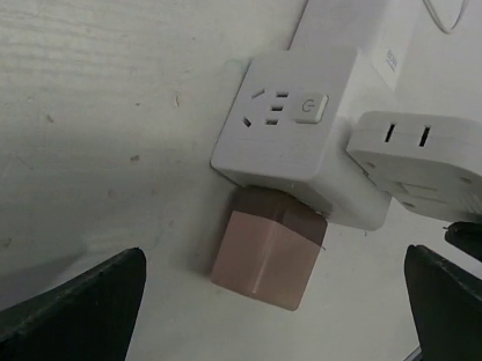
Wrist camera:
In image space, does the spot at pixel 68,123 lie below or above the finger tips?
In the image, the spot at pixel 68,123 is above the finger tips.
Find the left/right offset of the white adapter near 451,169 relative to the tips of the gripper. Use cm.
My estimate is 5.5 cm right.
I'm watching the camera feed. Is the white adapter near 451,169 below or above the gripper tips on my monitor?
The white adapter near 451,169 appears above the gripper tips in the photo.
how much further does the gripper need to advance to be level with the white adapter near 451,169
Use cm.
1.5 cm in the pointing direction.
